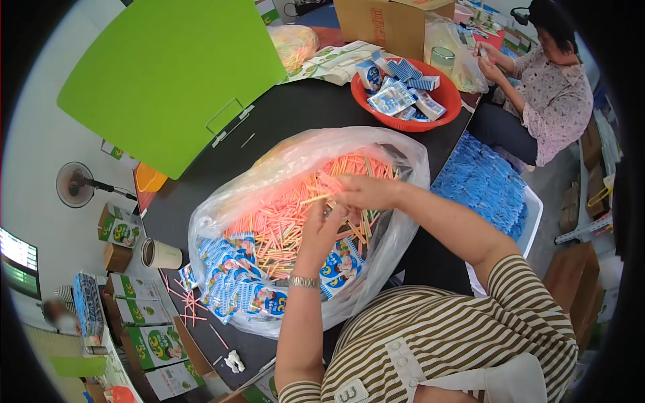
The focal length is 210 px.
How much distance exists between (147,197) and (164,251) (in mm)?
427

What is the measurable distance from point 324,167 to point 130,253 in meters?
2.29

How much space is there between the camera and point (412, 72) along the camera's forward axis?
40.4 centimetres

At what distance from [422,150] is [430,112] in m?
0.19

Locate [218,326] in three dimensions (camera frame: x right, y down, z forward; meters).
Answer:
(-0.256, 0.317, 0.441)

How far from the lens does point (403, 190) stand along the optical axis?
11.50 inches

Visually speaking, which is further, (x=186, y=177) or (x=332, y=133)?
(x=186, y=177)

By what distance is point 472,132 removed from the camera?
0.57 metres

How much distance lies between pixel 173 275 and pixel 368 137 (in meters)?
0.69

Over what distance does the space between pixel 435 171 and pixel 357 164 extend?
191 mm

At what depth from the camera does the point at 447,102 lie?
16.21 inches

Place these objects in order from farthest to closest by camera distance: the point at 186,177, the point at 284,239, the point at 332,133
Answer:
the point at 186,177 > the point at 284,239 > the point at 332,133

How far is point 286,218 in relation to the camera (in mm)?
470

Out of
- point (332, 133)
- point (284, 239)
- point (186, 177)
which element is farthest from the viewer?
point (186, 177)

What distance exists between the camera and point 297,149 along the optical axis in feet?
1.33

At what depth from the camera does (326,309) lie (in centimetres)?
39.0

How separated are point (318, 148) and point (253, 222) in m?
0.25

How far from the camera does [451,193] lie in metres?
0.56

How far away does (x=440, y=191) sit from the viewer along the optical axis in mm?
566

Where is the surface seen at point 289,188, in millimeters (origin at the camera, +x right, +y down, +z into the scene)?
(-57, -45, 476)

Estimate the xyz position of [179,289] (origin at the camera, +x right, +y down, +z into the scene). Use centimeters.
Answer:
(-42.4, 25.6, 50.7)

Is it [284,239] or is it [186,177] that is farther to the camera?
[186,177]
